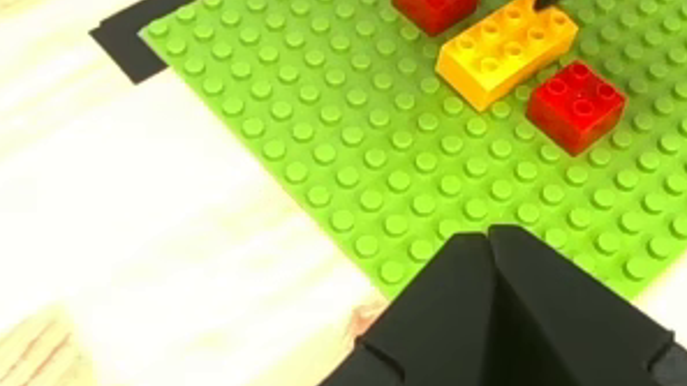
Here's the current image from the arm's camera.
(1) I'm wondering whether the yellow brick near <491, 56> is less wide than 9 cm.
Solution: yes
